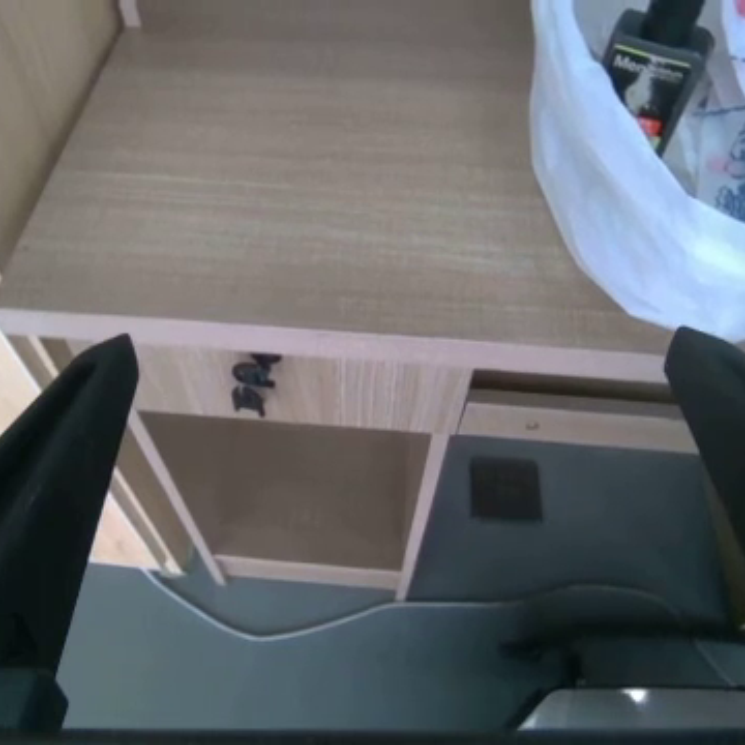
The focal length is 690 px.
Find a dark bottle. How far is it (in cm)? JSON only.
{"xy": [659, 48], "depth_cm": 41.9}
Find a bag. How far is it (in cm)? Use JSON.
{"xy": [710, 259], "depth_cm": 34.7}
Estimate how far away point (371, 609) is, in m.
1.02
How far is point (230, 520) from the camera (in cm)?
96.3
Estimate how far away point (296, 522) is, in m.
0.96
